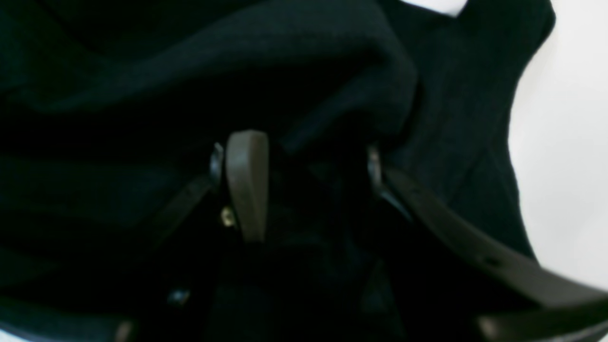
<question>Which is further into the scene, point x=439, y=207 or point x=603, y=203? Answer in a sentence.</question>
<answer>Point x=603, y=203 is the farther one.</answer>
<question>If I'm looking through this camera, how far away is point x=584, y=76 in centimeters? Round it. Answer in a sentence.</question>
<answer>It's roughly 12 cm from the lens.</answer>
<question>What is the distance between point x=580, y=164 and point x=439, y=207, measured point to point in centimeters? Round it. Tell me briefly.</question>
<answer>Roughly 11 cm in a straight line.</answer>
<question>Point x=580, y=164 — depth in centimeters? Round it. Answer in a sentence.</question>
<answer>I'd estimate 12 cm.</answer>
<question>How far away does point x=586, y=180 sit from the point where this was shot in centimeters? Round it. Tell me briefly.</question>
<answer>Somewhere near 12 cm.</answer>
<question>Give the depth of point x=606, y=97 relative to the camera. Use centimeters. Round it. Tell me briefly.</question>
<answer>Roughly 12 cm.</answer>
